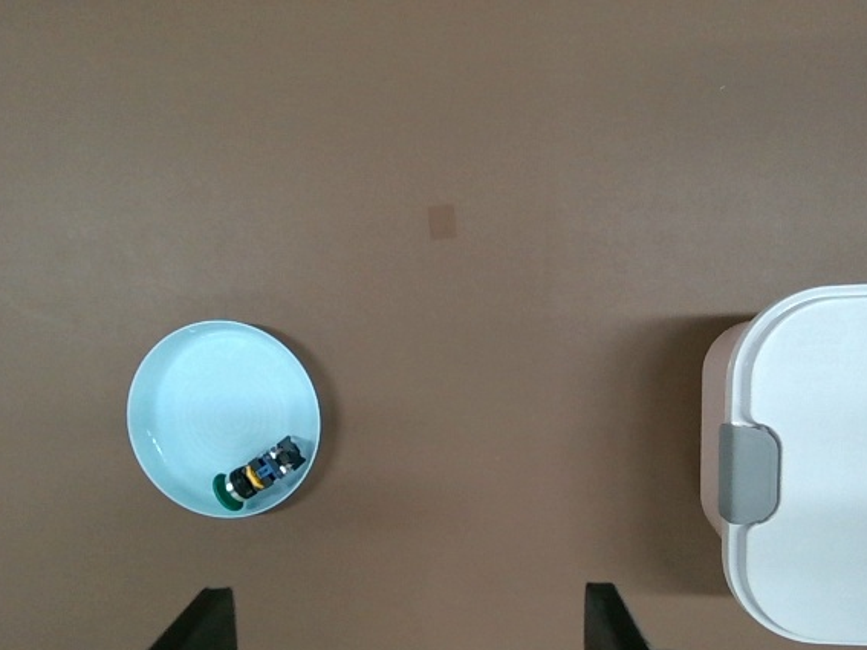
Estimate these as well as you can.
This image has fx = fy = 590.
[request] Identify whether the light blue plate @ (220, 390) is left or right of the gripper in the image. Answer in a sentence.
[reply] To line up with the light blue plate, the gripper must shift left.
[request] distance from camera to the light blue plate? Answer in a sentence.
[reply] The light blue plate lies at roughly 0.558 m from the camera.
[request] In this camera frame, is the light blue plate above or below where the gripper is pointing, i.e. should it move up or down? Answer in a sentence.
[reply] For pointing at the light blue plate, the required shift in the wrist image is up.
